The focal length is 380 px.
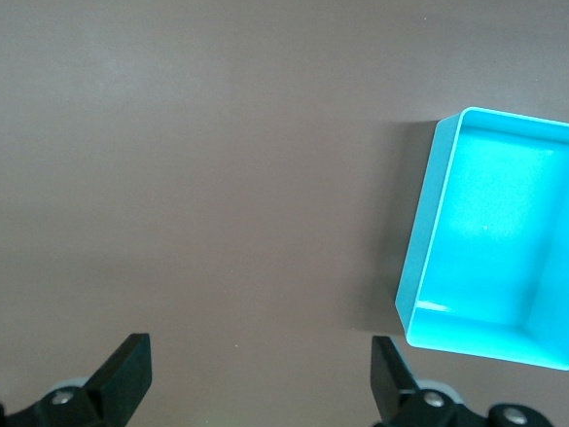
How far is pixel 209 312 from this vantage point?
0.613 m

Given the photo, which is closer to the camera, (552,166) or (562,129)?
(562,129)

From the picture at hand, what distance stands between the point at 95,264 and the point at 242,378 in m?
0.305

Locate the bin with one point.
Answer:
[501,235]

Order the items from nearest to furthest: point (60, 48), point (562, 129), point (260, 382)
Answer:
1. point (562, 129)
2. point (60, 48)
3. point (260, 382)

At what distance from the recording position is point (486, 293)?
23.32 inches

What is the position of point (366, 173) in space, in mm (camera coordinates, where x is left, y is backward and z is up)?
(-123, -563, 60)

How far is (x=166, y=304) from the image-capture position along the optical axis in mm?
612

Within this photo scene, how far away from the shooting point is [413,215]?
0.574 metres

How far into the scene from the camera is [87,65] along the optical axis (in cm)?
54.1

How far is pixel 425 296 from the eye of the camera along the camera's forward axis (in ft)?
1.959

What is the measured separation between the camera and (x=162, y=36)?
1.741ft

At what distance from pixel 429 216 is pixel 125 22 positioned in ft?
1.634

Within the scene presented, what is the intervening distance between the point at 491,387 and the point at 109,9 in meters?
0.840

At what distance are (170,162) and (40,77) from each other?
223 mm

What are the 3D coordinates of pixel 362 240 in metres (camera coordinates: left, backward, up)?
(-0.121, -0.584, -0.042)

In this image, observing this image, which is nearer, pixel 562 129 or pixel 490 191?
pixel 562 129

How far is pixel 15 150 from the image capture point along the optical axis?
567 mm
